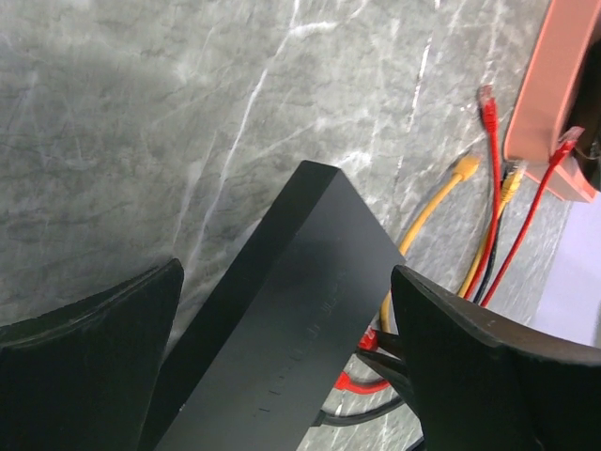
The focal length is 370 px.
How far apart, point to point, are the surface at (114, 95) and the surface at (577, 167)? ~59.4 centimetres.
the depth at the surface at (114, 95)? ~12.1 centimetres.
Work out how far the surface at (566, 114) is from the camera's viewpoint. ~41.1 centimetres.
Give me the range from the camera to the surface at (577, 167). ~50.6 centimetres.
What's the depth of the surface at (488, 160) in this frame? ~34.4 centimetres.
Would the surface at (474, 205) be more than 84 centimetres from the camera in this shot? Return a boolean. False
The surface at (421, 413) vs the surface at (452, 132): is the first one nearer the camera? Return a boolean. True
